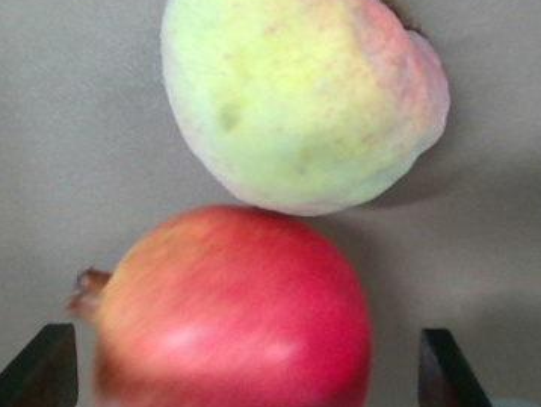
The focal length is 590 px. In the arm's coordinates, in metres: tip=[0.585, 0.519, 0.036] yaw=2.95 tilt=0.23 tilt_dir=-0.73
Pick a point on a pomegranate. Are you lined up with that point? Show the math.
Pomegranate: pixel (230, 321)
Going straight down, the gripper lands at: (253, 341)
Gap right in the image ≈ 0.001 m
Gap up in the image ≈ 0.015 m
Image right, in the arm's axes = (cos(yaw), sin(yaw)) = (cos(2.95), sin(2.95)) = (-0.982, 0.190)
Image up, in the arm's axes = (-sin(yaw), cos(yaw)) = (-0.190, -0.982)
Move = gap right * image right + gap up * image up = 0.001 * (-0.982, 0.190) + 0.015 * (-0.190, -0.982) = (-0.004, -0.015) m
Goal = tip + move = (0.585, 0.519) + (-0.004, -0.015) = (0.581, 0.504) m
Length of the move = sqrt((-0.004)^2 + (-0.015)^2) = 0.016 m
Lined up (within 0.02 m)? 0.016 < 0.02, so yes
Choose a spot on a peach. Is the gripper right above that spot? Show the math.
Peach: pixel (307, 96)
Going straight down, the gripper lands at: (253, 341)
Gap right in the image ≈ 0.021 m
Gap up in the image ≈ 0.066 m
Image right, in the arm's axes = (cos(yaw), sin(yaw)) = (cos(2.95), sin(2.95)) = (-0.982, 0.190)
Image up, in the arm's axes = (-sin(yaw), cos(yaw)) = (-0.190, -0.982)
Move = gap right * image right + gap up * image up = 0.021 * (-0.982, 0.190) + 0.066 * (-0.190, -0.982) = (-0.033, -0.061) m
Goal = tip + move = (0.585, 0.519) + (-0.033, -0.061) = (0.552, 0.458) m
Length of the move = sqrt((-0.033)^2 + (-0.061)^2) = 0.069 m
Lined up (within 0.02 m)? 0.069 >= 0.02, so no
